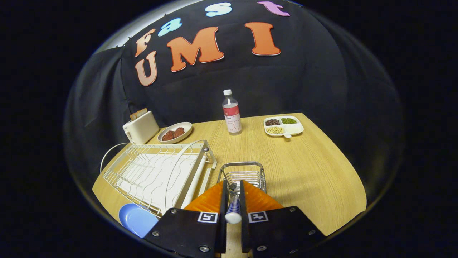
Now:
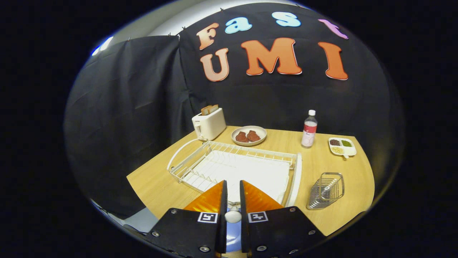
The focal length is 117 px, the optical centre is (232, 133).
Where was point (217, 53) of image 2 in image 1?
[147, 57]
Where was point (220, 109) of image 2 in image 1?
[149, 112]
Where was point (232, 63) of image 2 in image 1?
[159, 64]
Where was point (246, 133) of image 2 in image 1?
[173, 131]
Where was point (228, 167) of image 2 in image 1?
[148, 168]
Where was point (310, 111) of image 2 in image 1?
[226, 91]
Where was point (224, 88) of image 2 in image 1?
[156, 90]
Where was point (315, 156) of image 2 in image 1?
[245, 143]
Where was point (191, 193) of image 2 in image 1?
[123, 196]
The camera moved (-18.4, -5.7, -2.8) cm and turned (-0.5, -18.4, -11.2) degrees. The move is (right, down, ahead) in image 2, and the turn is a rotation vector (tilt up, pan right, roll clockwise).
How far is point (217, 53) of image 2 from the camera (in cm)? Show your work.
Same point in image 1: (147, 57)
Lens distortion: too large to triangulate
Estimated depth ≈ 65.9 cm
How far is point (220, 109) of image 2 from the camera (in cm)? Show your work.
Same point in image 1: (149, 112)
Lens distortion: too large to triangulate
Estimated depth ≈ 69.6 cm
